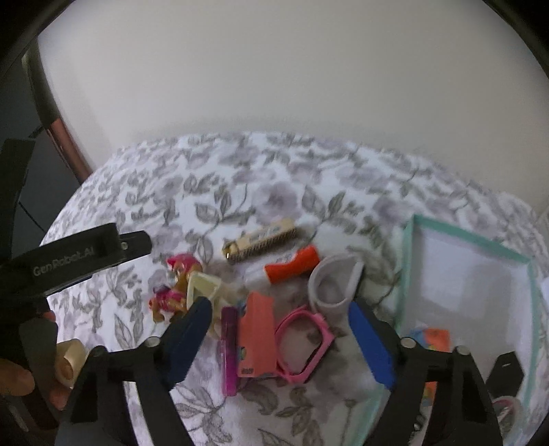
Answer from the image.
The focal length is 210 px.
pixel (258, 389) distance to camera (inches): 5.8
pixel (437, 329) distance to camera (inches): 5.1
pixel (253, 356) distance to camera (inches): 5.3
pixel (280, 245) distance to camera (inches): 9.0
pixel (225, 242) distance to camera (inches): 9.5
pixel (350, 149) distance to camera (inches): 12.6
